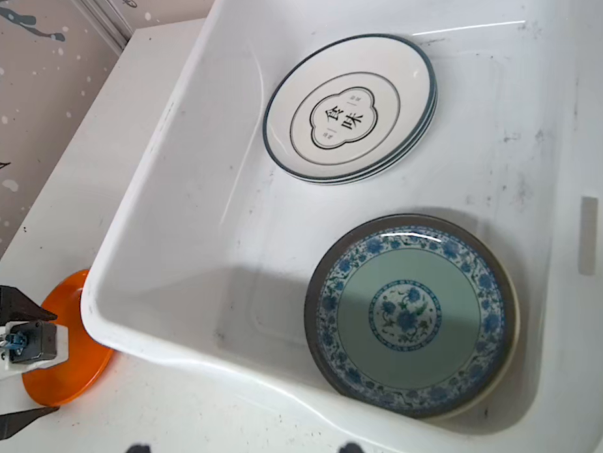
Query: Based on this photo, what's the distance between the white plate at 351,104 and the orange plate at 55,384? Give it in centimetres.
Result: I'd say 43.0 centimetres.
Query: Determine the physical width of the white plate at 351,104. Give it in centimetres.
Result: It's about 17.9 centimetres across.
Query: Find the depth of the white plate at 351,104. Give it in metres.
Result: Estimated at 0.472 metres.
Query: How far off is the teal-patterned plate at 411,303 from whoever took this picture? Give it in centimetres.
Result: That's 34.7 centimetres.
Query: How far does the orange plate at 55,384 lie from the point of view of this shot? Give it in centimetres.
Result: Close to 48.3 centimetres.
